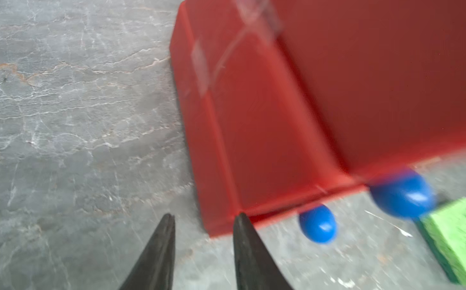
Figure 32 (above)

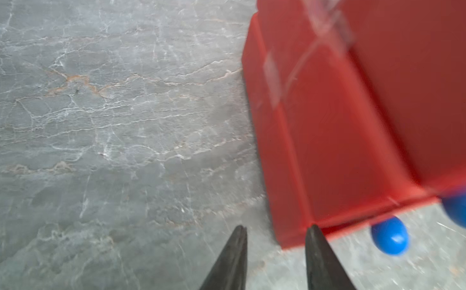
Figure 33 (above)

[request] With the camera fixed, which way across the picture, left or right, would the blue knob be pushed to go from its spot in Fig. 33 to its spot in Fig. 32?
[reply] left
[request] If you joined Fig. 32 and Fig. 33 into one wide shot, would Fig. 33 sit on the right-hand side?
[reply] no
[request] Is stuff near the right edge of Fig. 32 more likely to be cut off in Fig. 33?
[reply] yes
